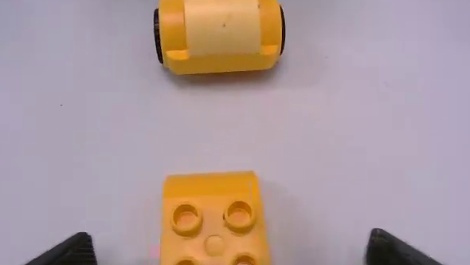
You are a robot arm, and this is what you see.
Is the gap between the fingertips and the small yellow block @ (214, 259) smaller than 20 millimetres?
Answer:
yep
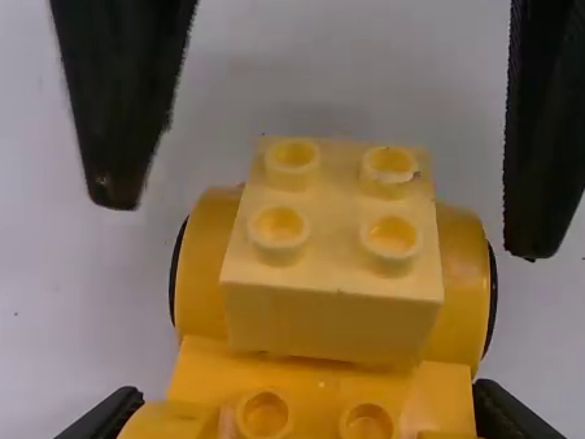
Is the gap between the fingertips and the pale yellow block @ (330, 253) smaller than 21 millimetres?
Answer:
nope
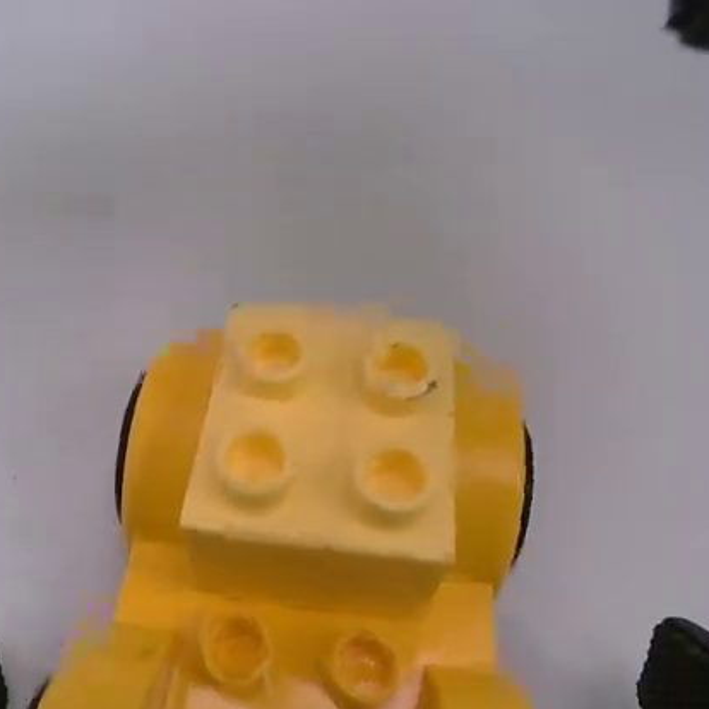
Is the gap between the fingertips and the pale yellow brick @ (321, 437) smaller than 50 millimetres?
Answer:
yep
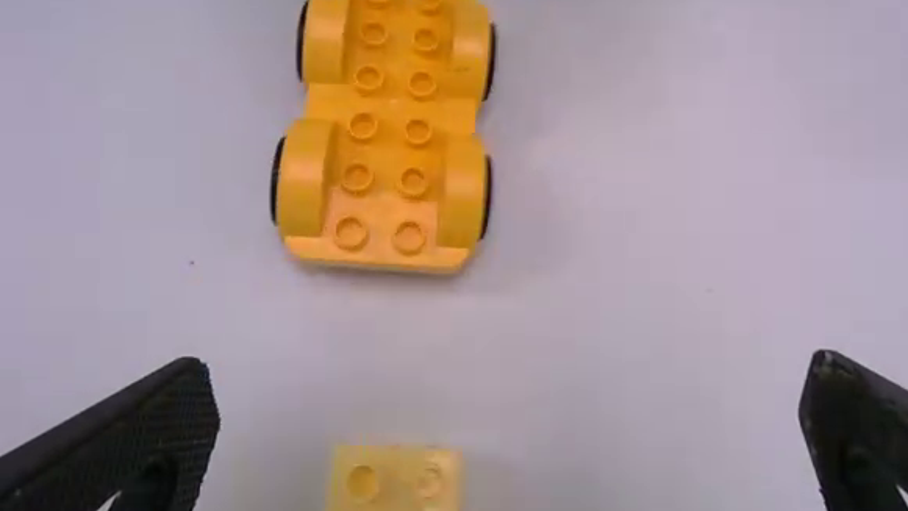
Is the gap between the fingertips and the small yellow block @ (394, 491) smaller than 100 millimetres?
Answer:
yep
